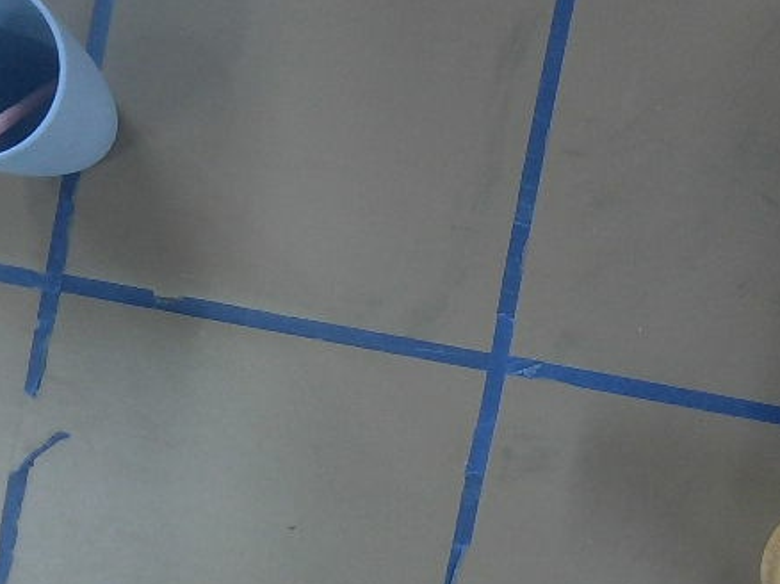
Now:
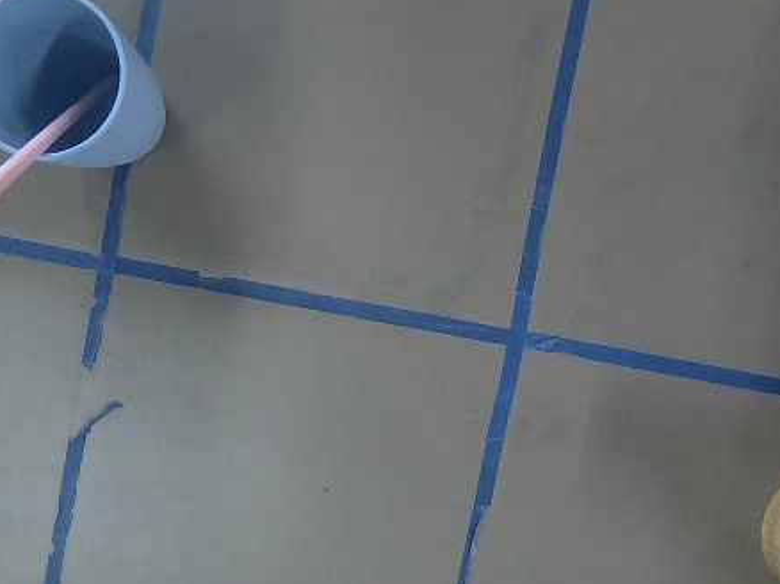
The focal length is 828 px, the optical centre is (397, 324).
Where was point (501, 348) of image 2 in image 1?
[481, 373]
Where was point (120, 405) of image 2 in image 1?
[66, 435]
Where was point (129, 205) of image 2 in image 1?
[77, 218]
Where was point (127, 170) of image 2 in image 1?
[76, 180]
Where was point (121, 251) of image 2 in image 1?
[69, 269]
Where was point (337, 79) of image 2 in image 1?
[305, 84]
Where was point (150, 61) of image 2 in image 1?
[101, 63]
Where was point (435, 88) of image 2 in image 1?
[410, 94]
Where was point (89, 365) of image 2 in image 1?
[33, 393]
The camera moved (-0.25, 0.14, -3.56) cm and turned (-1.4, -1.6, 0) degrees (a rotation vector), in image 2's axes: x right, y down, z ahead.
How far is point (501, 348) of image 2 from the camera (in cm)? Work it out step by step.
Match in image 1: (481, 373)
Lens distortion: small
Without the rotation = (481, 373) rotated by (1.4, 1.6, 0) degrees = (504, 353)
Shift in y = 353 - 348 = 5 px, too small to triangulate
Depth ≈ 48.0 cm
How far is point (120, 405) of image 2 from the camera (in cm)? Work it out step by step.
Match in image 1: (66, 435)
Lens distortion: small
Without the rotation = (66, 435) rotated by (1.4, 1.6, 0) degrees = (93, 413)
Shift in x = 93 - 120 = -27 px
Pixels from centre = 93 - 397 = -304 px
Depth = (focal length × move right - pixels from centre × move ahead) / shift = (828 × (-0.25) - (-304) × (-3.56)) / (-27) = (-207 - 1082.24) / (-27) = -1289.24 / (-27) = 47.7 cm
